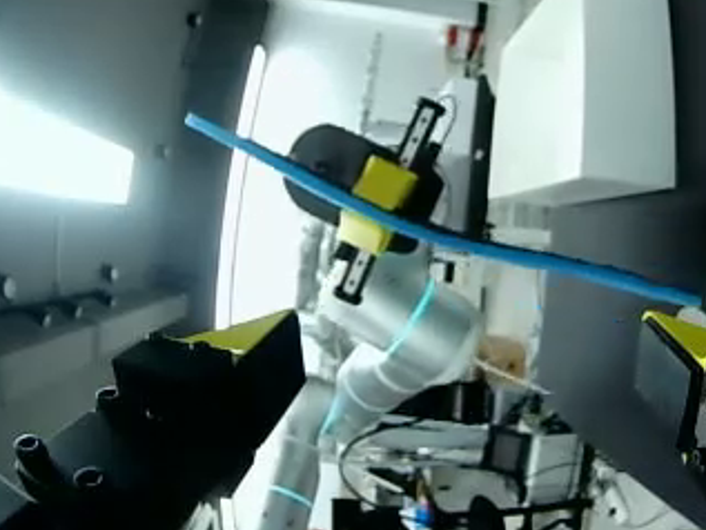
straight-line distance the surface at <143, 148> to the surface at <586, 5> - 4.6 metres
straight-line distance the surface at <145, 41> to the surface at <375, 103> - 2.5 metres
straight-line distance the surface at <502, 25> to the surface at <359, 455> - 3.9 metres
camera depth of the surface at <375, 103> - 4.8 metres
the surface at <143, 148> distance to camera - 4.3 metres
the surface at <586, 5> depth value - 0.5 metres
